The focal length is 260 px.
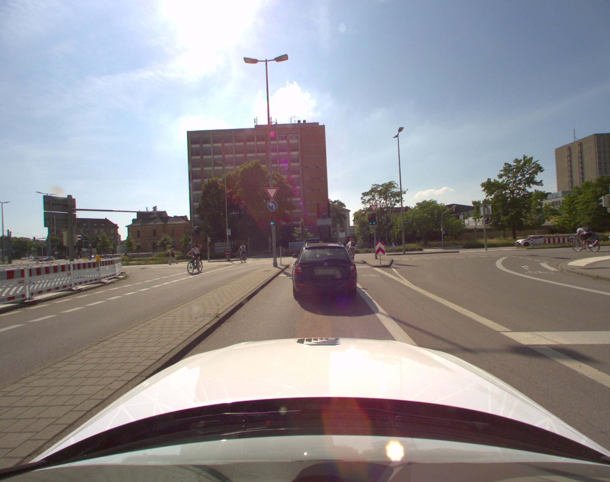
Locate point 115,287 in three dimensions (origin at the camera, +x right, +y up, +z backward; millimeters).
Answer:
(-8142, -1970, -11554)

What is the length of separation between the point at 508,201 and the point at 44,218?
195ft

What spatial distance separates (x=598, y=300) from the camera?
5.81 metres

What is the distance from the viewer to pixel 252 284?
29.3 feet

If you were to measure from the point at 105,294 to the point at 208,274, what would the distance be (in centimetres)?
501

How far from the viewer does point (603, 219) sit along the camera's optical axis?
146 ft

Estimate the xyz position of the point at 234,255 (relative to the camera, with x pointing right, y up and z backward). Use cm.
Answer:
(-1289, -253, -4834)

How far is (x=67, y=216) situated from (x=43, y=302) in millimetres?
16491

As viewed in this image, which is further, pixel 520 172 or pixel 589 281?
pixel 520 172

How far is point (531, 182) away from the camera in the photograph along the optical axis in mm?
43474

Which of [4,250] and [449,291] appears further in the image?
[4,250]

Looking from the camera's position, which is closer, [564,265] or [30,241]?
[564,265]

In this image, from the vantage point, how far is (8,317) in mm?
6918

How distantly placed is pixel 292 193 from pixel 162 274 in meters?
42.8

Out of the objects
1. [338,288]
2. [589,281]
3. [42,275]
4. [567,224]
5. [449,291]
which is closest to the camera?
[338,288]

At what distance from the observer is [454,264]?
46.0 feet

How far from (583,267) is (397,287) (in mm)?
8613

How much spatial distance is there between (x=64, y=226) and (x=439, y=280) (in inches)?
1045

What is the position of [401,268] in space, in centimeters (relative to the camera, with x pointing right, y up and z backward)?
(493, -138, -1312)

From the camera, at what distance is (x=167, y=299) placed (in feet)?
25.4

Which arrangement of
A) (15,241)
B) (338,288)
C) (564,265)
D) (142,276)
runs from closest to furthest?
(338,288), (564,265), (142,276), (15,241)

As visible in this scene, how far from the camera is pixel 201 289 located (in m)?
9.12

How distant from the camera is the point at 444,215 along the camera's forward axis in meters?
40.8
